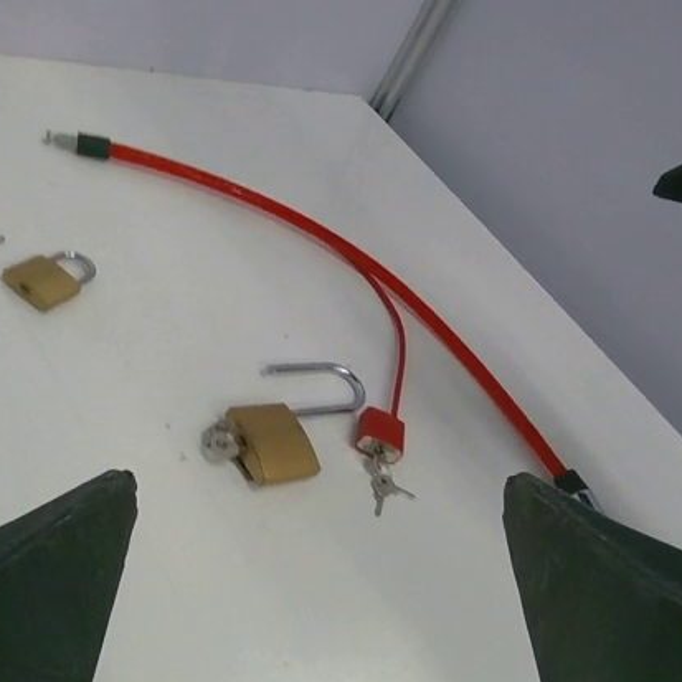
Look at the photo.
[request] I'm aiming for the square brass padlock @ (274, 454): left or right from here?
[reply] Left.
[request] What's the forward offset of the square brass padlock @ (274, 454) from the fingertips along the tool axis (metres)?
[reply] 0.152 m.
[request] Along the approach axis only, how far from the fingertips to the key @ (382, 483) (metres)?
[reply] 0.165 m.
